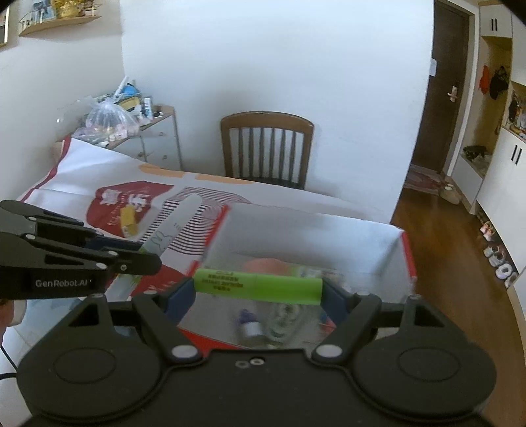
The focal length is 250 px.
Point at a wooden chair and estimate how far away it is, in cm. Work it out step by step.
Pixel: (266, 148)
Edge pixels: (221, 140), (310, 154)
Apparent span = sqrt((310 - 221)^2 + (154 - 140)^2) = 90 px
True span ≈ 44.1 cm
Distance from the camera = focal length * true span / apparent span = 250 * 44.1 / 90 = 122.5 cm
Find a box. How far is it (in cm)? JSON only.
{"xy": [406, 259], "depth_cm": 28.3}
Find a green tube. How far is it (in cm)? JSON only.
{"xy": [258, 285], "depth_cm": 13.0}
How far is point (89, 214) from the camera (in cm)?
51.9
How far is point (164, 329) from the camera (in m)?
0.065
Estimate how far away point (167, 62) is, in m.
1.027
